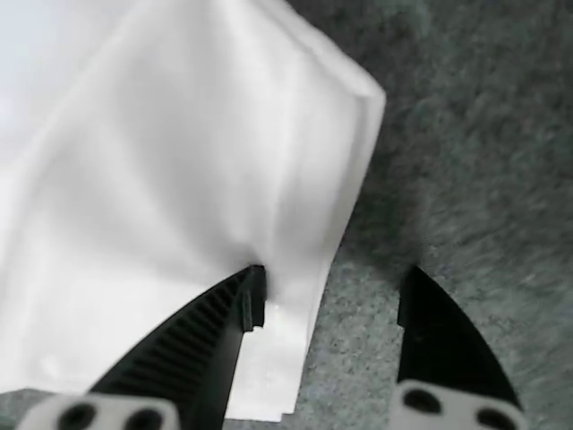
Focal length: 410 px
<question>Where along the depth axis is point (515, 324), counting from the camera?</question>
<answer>Around 12.4cm.</answer>
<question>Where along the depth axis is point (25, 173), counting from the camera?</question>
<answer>Around 11.1cm.</answer>
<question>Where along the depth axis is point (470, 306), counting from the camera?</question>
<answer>Around 12.3cm.</answer>
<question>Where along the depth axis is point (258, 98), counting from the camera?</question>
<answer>Around 10.0cm.</answer>
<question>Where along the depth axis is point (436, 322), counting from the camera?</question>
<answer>Around 9.6cm.</answer>
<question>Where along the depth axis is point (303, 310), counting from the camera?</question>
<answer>Around 12.6cm.</answer>
